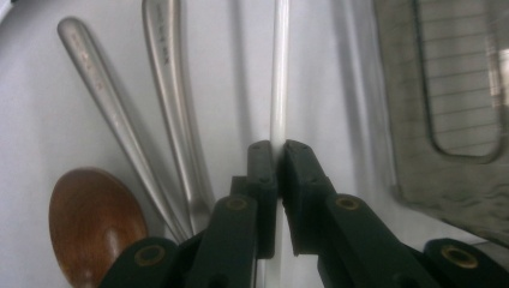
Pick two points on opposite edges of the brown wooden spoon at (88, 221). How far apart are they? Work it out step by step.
Actual size ≈ 3.9 cm
Edge pixels: (57, 254), (124, 186)
Size in the image = √((124 − 57)² + (254 − 186)²) = 95 px
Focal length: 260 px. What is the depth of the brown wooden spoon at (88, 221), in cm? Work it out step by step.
Depth = focal length × actual size / size in the image = 260 × 3.9 / 95 = 10.7 cm
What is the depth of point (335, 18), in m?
0.139
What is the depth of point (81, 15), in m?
0.125
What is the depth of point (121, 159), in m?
0.130
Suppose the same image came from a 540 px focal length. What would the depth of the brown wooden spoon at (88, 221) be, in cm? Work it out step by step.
Depth = focal length × actual size / size in the image = 540 × 3.9 / 95 = 22.2 cm
